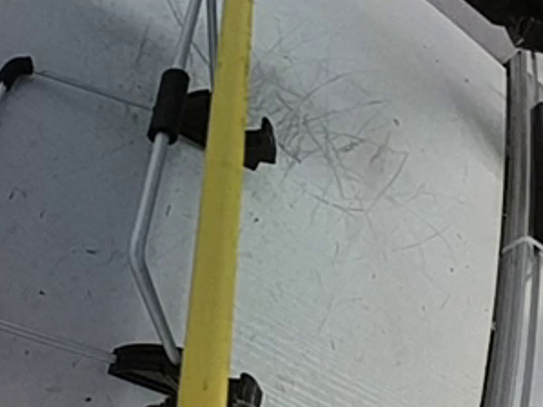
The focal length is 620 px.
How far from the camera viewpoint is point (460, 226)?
48.4cm

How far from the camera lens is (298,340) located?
0.352 meters

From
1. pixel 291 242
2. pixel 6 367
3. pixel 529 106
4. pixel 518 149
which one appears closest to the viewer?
pixel 6 367

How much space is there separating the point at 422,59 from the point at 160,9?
27.7 centimetres

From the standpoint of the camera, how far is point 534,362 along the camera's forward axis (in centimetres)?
44.0

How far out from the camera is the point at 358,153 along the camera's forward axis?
1.501ft

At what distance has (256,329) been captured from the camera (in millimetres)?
340

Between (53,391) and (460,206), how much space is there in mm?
354

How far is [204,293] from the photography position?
0.079 metres

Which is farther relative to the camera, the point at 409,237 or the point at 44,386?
the point at 409,237

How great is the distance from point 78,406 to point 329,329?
15.8 centimetres

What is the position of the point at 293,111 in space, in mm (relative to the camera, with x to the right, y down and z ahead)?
(16, -65, 440)

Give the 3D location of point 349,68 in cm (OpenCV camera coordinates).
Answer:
(6.6, -11.1, 50.5)

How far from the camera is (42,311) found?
279 mm

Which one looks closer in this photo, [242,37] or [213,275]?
[213,275]

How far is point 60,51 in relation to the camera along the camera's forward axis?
1.159ft

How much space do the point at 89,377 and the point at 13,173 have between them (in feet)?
0.367

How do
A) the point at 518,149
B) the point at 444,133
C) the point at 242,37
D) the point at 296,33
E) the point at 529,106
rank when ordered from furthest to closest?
the point at 529,106, the point at 518,149, the point at 444,133, the point at 296,33, the point at 242,37

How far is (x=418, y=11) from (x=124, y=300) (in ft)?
1.532

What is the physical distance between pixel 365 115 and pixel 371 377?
211 mm

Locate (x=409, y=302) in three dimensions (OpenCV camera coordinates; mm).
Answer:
(94, 68, 414)

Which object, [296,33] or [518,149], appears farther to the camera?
[518,149]

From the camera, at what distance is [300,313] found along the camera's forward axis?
36.2cm
